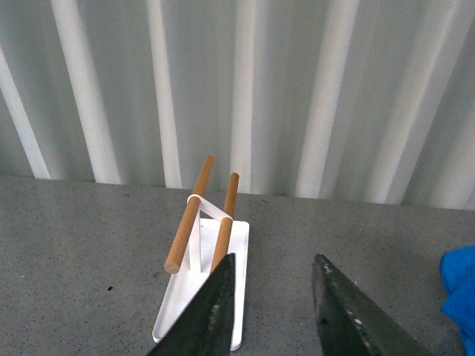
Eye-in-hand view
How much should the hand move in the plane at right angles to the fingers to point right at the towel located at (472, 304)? right: 236mm, then down: 196mm
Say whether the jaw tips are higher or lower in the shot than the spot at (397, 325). higher
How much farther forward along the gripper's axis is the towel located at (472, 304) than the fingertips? ~159mm
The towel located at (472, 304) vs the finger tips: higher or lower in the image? lower
